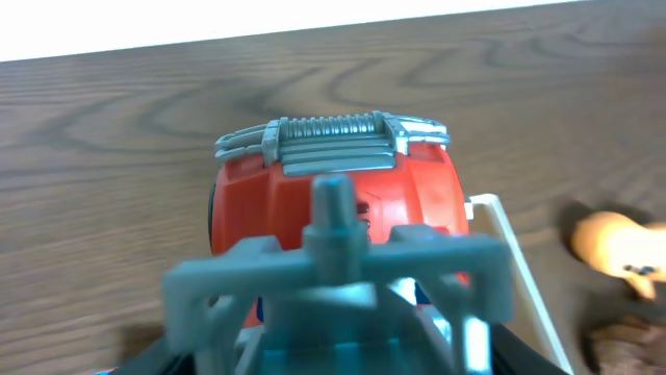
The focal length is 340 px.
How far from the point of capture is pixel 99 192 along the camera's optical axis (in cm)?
31.7

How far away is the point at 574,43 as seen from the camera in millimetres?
530

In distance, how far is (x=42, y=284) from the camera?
0.920 ft

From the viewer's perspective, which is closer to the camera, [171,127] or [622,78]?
[171,127]

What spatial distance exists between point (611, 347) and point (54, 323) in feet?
1.597

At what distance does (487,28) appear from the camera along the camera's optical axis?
0.506 m

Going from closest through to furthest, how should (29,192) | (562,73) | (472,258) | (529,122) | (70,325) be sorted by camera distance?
(472,258) < (70,325) < (29,192) < (529,122) < (562,73)

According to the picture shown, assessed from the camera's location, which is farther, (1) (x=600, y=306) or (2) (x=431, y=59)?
(2) (x=431, y=59)

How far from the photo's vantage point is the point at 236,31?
1.335ft

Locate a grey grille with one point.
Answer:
(338, 149)

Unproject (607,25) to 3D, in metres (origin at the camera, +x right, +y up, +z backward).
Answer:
(0.459, 0.275, -0.564)

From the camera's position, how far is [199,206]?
32.8 centimetres

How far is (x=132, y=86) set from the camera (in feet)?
1.198

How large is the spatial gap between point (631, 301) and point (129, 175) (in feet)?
1.800

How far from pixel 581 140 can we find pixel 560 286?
213mm

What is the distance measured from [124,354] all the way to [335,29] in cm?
42.6

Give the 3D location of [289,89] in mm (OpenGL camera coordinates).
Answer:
(-54, 118, -400)

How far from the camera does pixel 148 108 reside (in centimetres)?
35.8
